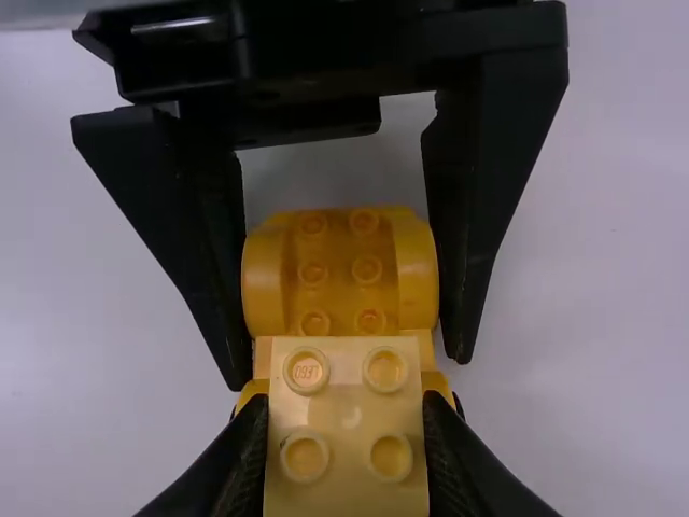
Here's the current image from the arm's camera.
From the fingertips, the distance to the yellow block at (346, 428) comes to 1.0 cm.
